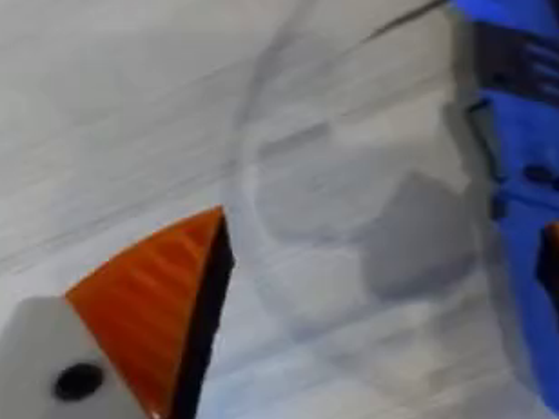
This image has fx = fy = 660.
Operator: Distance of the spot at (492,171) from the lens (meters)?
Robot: The spot at (492,171) has a depth from the camera of 0.294m.
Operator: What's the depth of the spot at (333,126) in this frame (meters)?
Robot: The camera is separated from the spot at (333,126) by 0.305m.
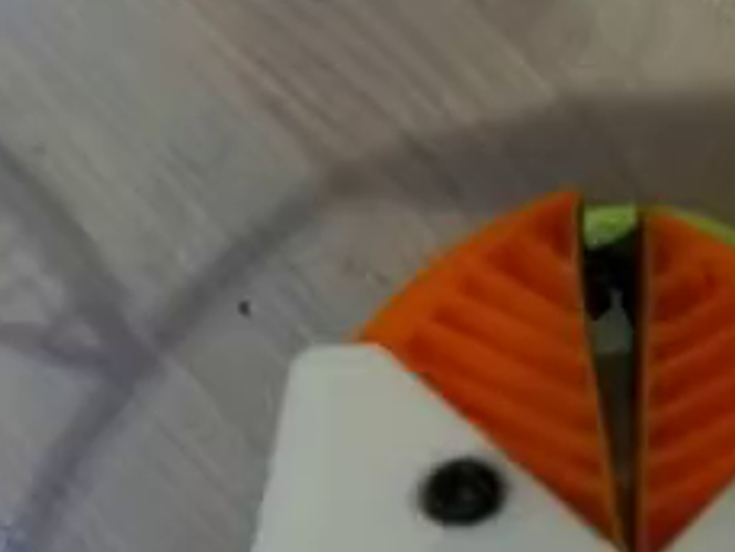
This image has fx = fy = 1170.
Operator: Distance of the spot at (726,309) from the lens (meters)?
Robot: The spot at (726,309) has a depth from the camera of 0.166m.
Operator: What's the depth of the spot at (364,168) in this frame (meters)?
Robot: The camera is separated from the spot at (364,168) by 0.233m.
